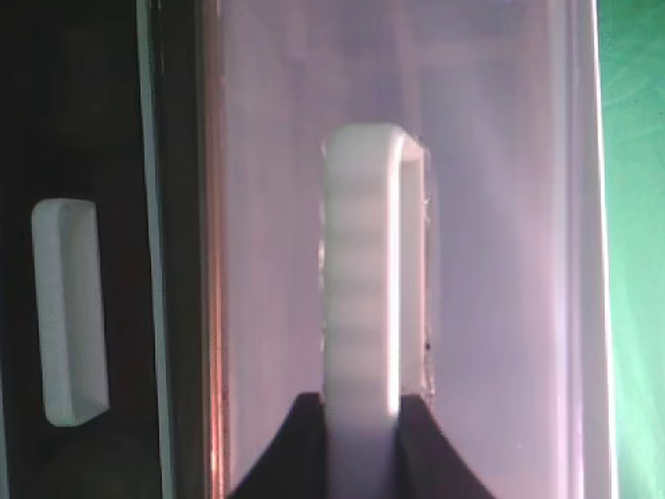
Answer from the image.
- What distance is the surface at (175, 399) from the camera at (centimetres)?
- About 31.7 centimetres.
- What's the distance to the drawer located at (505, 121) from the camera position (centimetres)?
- About 27.7 centimetres.
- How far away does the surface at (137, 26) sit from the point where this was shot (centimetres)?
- About 32.3 centimetres.
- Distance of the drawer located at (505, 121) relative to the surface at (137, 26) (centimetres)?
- About 18.2 centimetres.
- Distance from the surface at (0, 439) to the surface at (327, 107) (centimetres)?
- About 23.9 centimetres.
